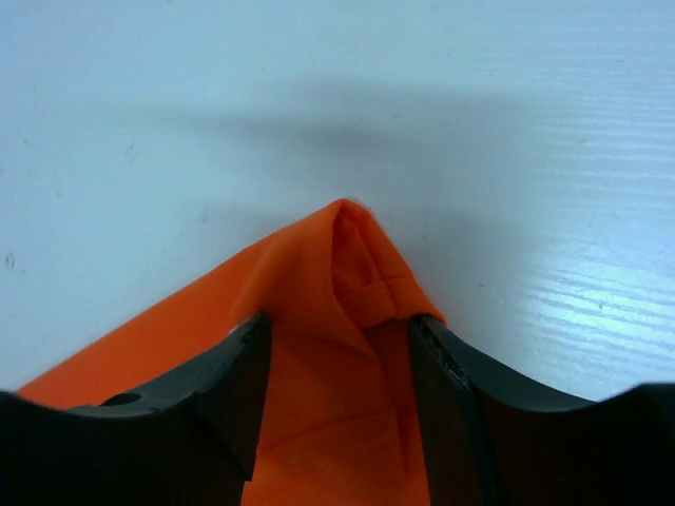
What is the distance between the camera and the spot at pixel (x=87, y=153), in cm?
19.1 cm
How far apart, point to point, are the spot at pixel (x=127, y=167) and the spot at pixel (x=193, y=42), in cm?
6.2 cm
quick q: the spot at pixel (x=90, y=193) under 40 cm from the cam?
yes
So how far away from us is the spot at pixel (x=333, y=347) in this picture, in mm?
145 mm
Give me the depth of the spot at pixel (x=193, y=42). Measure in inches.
6.8 in
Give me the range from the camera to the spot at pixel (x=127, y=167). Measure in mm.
185 mm
